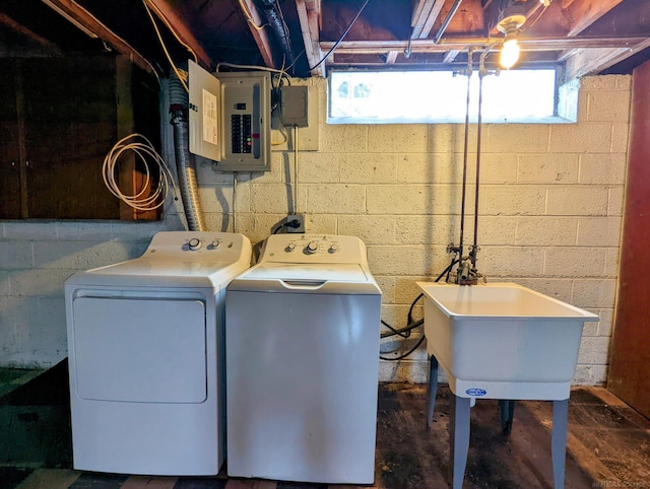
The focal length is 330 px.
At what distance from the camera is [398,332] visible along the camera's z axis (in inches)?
77.4

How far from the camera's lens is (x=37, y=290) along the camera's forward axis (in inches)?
80.8

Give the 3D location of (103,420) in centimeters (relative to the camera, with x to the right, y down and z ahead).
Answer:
(-86, 69, 129)

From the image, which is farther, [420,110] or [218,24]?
[420,110]

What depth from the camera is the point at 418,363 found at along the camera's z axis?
79.7 inches

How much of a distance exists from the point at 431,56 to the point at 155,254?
1.89 m

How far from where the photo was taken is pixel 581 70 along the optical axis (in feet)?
5.91

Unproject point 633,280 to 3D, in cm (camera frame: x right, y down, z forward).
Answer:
(168, 20, 181)

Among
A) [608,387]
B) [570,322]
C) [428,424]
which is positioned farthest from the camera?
[608,387]

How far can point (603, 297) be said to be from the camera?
1944 mm

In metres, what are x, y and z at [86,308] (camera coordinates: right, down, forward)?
(-0.90, 0.24, 1.25)

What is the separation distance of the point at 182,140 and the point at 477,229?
5.79ft

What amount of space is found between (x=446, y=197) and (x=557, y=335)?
1.00 m

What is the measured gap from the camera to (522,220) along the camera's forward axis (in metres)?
1.93

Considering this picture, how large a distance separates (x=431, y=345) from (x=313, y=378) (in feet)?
2.01

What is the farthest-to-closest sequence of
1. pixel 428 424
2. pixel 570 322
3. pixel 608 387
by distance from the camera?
pixel 608 387 → pixel 428 424 → pixel 570 322

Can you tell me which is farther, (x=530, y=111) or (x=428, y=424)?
(x=530, y=111)

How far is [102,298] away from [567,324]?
5.46ft

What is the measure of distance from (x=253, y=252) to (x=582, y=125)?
202 centimetres

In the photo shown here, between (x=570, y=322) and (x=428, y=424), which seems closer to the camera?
(x=570, y=322)

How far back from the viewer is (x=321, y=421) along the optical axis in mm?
1249

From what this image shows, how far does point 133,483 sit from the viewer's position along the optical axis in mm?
1309

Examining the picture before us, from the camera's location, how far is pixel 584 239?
6.30ft
